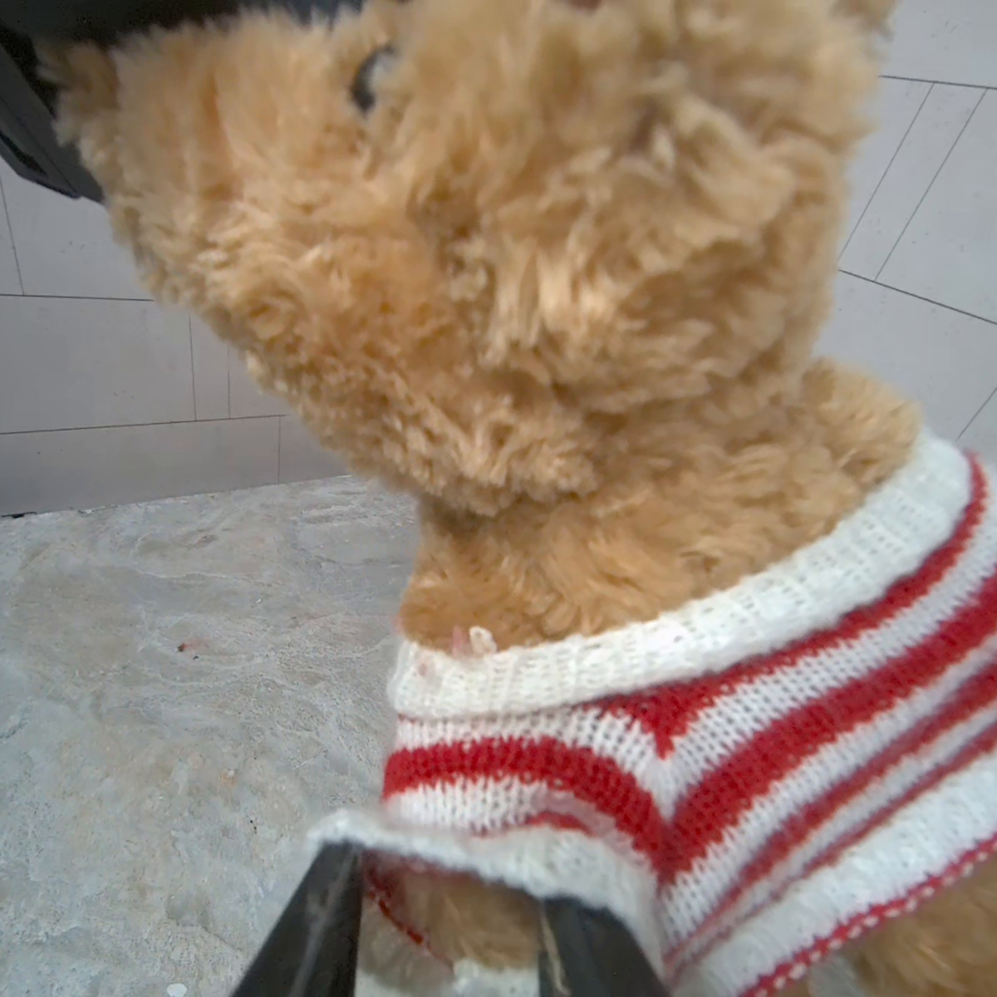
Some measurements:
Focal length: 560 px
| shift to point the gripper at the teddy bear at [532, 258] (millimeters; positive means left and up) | (-14, +85) |
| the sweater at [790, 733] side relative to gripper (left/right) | right |
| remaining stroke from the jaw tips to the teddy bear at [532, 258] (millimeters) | 20 |
